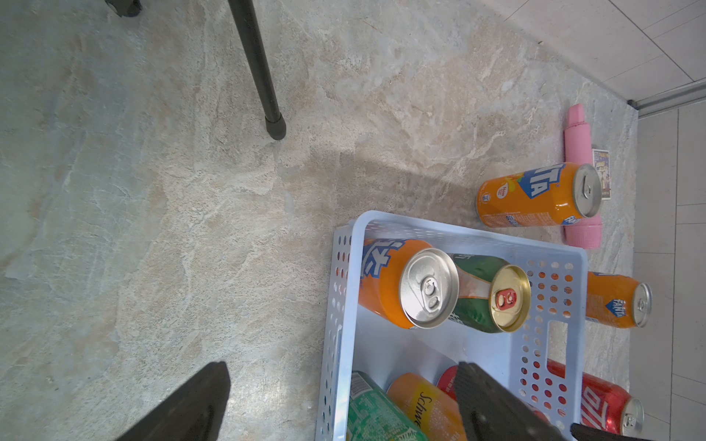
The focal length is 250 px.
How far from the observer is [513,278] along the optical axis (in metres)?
0.212

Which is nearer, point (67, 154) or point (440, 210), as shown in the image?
point (67, 154)

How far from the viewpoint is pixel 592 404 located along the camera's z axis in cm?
31.3

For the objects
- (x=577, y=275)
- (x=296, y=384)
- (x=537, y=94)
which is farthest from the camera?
(x=537, y=94)

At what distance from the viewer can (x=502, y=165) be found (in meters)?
0.377

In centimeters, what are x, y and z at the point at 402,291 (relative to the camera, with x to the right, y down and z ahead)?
(4.1, 3.8, 16.8)

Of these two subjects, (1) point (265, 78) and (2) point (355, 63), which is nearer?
(1) point (265, 78)

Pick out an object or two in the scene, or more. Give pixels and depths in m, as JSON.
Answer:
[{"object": "red can", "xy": [447, 377], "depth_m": 0.316}]

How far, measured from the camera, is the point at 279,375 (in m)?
0.244

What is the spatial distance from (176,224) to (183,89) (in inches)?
4.37

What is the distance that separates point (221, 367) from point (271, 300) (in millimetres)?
155

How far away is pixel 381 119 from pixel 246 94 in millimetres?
149

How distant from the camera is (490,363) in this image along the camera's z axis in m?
0.362

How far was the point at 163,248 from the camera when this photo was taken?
20.8 centimetres

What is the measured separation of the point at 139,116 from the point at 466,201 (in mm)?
372

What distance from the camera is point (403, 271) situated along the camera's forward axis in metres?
0.168

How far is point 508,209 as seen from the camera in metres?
0.306

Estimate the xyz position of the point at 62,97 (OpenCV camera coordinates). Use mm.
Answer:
(-210, -95, 185)
